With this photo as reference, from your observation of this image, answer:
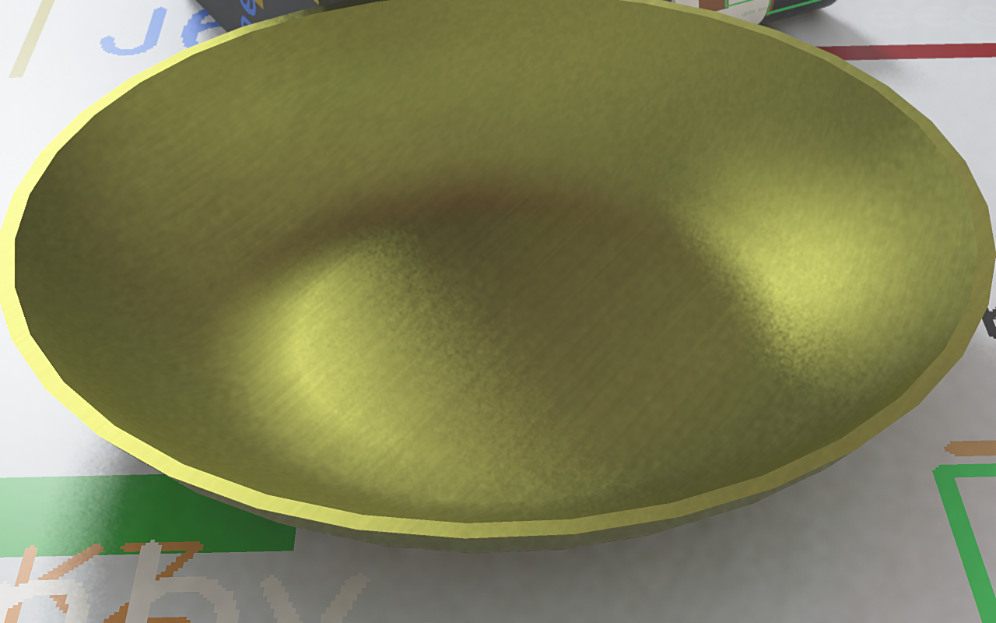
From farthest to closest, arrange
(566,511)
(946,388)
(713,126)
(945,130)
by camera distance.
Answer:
1. (945,130)
2. (713,126)
3. (946,388)
4. (566,511)

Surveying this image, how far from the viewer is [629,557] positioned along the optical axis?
28.2cm

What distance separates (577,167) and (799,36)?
3.63 inches

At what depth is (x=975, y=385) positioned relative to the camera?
31.6 centimetres

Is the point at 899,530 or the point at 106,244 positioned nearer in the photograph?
the point at 899,530

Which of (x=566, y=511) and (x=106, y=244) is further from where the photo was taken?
(x=106, y=244)

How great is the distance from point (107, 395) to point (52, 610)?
35mm

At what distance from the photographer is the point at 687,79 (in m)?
0.365

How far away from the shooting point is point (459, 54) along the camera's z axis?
0.375 meters

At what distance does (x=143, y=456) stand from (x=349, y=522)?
0.034 meters

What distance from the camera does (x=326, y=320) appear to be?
0.328 metres

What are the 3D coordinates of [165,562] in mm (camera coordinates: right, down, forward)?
(-54, 41, 282)

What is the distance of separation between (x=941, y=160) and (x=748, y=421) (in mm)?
63

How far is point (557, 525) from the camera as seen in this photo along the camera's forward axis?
241 millimetres

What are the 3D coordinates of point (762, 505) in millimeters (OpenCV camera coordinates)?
(44, 32, 291)

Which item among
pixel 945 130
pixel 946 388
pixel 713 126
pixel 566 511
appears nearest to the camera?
pixel 566 511

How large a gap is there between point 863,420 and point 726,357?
2.00 inches

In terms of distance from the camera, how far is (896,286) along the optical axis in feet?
1.015

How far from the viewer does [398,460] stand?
0.970ft

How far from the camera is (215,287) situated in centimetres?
33.2

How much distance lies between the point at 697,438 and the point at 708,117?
0.287 feet

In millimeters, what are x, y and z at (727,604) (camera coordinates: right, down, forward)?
(36, 46, 273)

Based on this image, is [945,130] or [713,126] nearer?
[713,126]
